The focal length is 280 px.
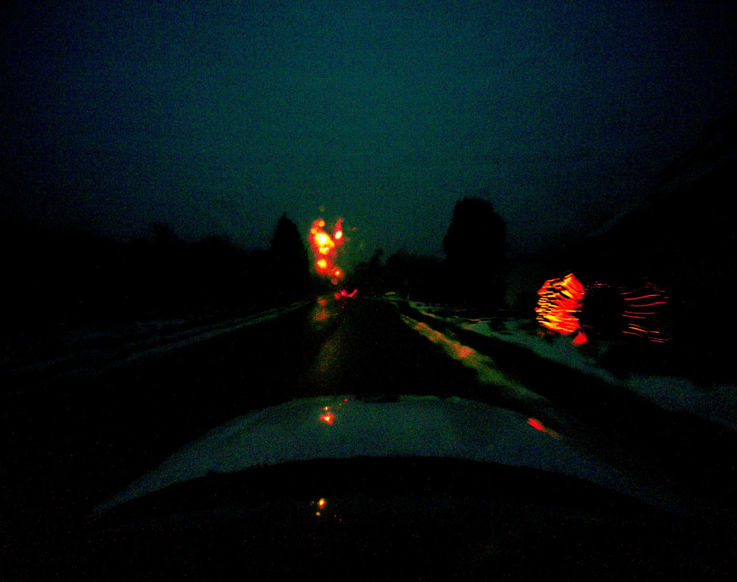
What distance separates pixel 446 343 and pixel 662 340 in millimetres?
5862

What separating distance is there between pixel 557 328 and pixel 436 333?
13.8ft

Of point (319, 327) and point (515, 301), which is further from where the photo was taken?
point (515, 301)

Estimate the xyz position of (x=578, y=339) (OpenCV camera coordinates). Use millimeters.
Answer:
(4962, 1191, 6678)

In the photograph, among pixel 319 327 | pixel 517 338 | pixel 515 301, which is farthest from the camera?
pixel 515 301

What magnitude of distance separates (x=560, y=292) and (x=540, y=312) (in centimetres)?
142

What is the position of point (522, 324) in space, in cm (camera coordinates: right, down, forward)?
(492, 114, 913)

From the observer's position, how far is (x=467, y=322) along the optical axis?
11.7m

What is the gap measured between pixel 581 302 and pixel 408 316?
7786 millimetres

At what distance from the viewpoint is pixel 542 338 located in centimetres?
751

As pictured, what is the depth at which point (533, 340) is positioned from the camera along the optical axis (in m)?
7.46

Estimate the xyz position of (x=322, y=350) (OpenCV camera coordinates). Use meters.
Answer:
(-1.33, 1.58, 7.18)

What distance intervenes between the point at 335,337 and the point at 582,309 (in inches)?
300

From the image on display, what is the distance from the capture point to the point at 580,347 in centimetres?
606

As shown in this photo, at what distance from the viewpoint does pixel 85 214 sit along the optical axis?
839 centimetres

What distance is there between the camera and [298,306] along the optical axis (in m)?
24.1

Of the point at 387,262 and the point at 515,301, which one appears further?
the point at 387,262

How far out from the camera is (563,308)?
937 cm

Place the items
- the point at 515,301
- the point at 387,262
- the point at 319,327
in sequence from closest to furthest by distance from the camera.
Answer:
the point at 319,327
the point at 515,301
the point at 387,262

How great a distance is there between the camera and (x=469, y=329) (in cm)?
1047

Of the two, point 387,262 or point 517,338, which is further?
point 387,262

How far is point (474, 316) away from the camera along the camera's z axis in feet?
44.1

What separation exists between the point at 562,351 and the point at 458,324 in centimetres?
575
